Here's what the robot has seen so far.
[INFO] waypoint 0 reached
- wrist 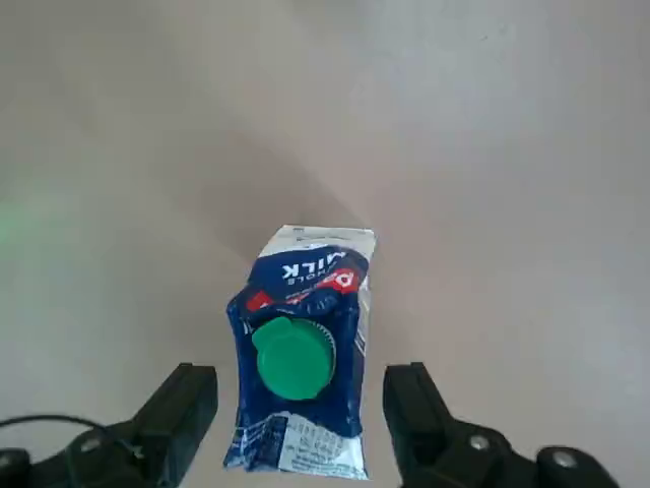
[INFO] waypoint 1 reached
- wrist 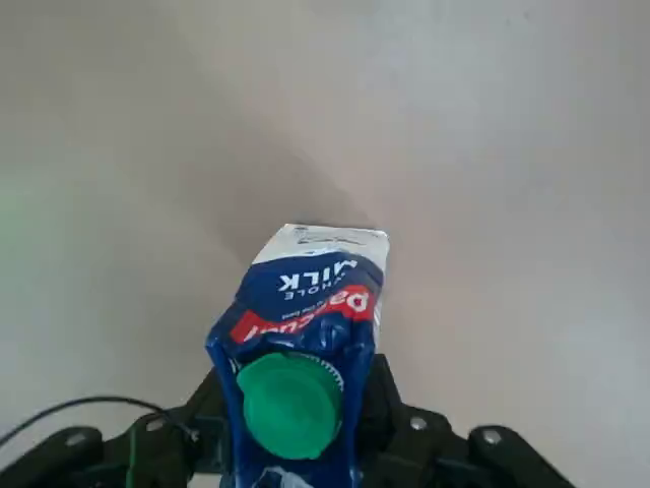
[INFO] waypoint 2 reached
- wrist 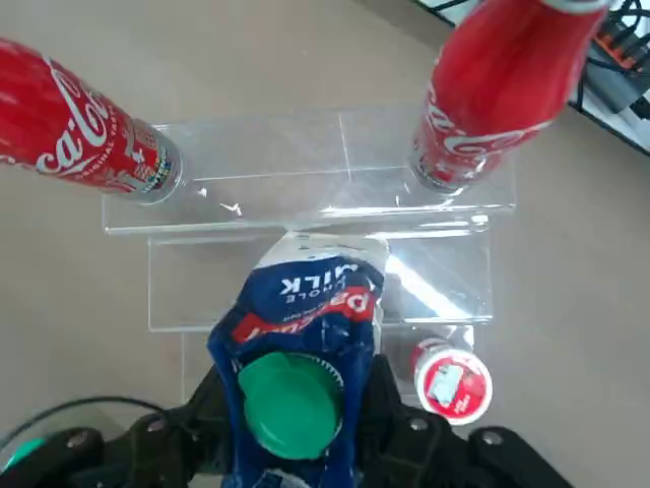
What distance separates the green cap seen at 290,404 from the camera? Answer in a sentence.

From where the picture was taken, the green cap seen at 290,404 is about 3.9 inches away.

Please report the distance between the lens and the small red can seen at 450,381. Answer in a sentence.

Seen from the camera, the small red can seen at 450,381 lies at a depth of 11.3 inches.

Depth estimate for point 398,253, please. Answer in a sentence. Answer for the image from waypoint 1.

Seen from the camera, point 398,253 lies at a depth of 11.8 inches.

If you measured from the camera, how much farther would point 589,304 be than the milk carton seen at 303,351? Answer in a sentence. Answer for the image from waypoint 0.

Measured from the camera, point 589,304 sits behind the milk carton seen at 303,351 by 7.0 inches.

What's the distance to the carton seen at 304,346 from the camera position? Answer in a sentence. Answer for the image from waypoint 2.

Measured from the camera, the carton seen at 304,346 is 4.1 inches away.

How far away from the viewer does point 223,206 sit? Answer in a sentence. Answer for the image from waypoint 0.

The distance from the camera to point 223,206 is 13.3 inches.

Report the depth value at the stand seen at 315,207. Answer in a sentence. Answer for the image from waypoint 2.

The range from the camera to the stand seen at 315,207 is 10.5 inches.

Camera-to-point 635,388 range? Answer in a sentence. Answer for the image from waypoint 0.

The camera's distance to point 635,388 comes out to 14.0 inches.

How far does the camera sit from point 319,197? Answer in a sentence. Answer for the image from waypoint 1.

The estimated depth of point 319,197 from the camera is 11.5 inches.

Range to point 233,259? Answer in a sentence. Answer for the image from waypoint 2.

The distance from the camera to point 233,259 is 16.6 inches.

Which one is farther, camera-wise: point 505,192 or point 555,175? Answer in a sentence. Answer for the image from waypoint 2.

As for point 505,192 and point 555,175, the farther away is point 555,175.

